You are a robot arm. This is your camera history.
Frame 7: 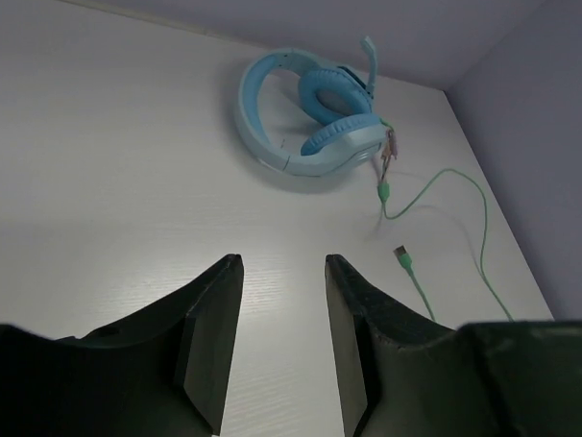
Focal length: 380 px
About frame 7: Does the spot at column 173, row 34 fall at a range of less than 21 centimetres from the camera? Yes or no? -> No
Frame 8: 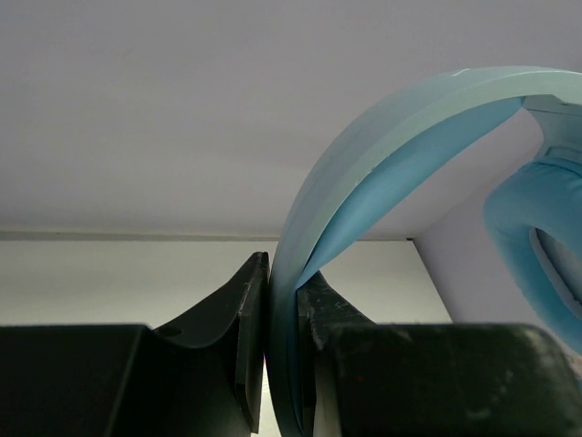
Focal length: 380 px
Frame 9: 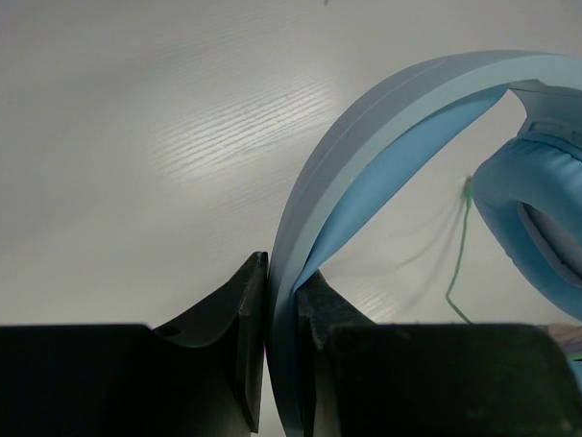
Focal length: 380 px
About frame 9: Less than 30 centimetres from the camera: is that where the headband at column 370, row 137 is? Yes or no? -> Yes
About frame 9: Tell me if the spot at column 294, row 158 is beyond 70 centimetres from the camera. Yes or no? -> No
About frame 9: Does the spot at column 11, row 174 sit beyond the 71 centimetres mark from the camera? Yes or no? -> No
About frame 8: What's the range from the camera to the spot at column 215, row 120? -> 53.2 centimetres
